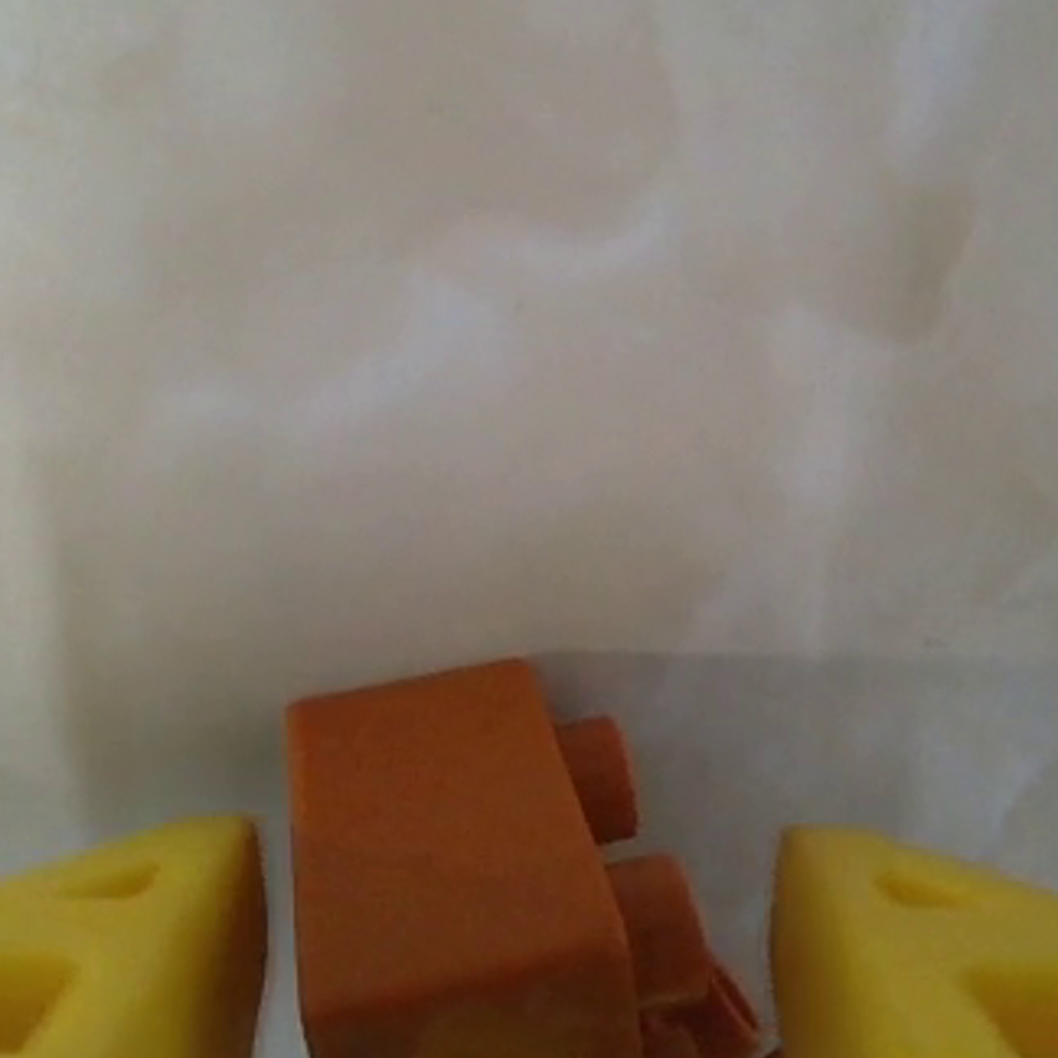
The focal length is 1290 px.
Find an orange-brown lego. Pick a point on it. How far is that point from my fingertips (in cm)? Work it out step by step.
Where the fingertips would meet: pixel (518, 884), depth ~ 9.4 cm
Orange-brown lego: pixel (468, 1000), depth ~ 7.3 cm
Ahead = object depth - fingertip depth = 7.3 - 9.4 = -2.1 cm
Right of the fingertips ~ -0.3 cm
Down from the fingertips ~ -0.1 cm
Total distance = sqrt(ahead**2 + right**2 + down**2) = sqrt((-2.1)**2 + (-0.3)**2 + (-0.1)**2) = 2.1 cm
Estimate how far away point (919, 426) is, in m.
0.10
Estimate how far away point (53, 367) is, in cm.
8.7
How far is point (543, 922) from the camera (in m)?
0.07
